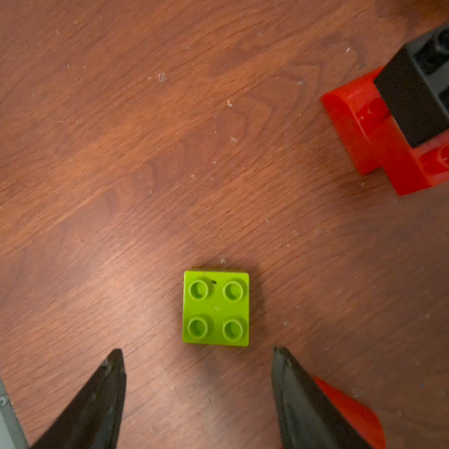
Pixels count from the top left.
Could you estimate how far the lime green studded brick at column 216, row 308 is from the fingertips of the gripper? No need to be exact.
around 3 cm
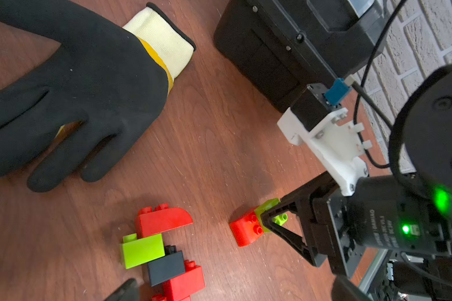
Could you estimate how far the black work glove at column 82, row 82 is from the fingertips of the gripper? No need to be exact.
around 22 cm
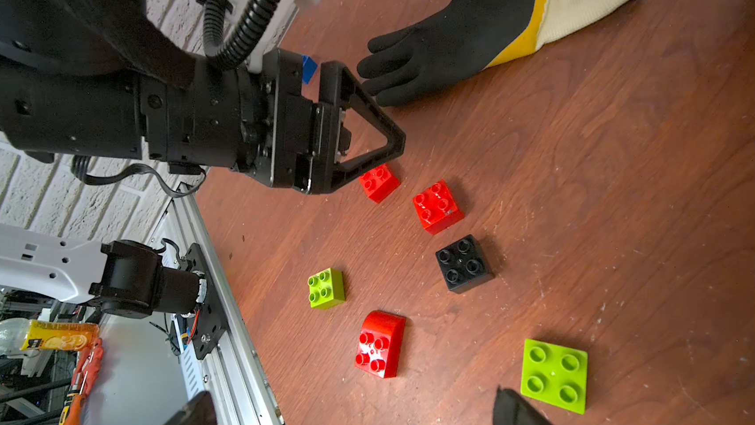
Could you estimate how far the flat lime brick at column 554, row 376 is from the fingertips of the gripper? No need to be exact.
around 14 cm
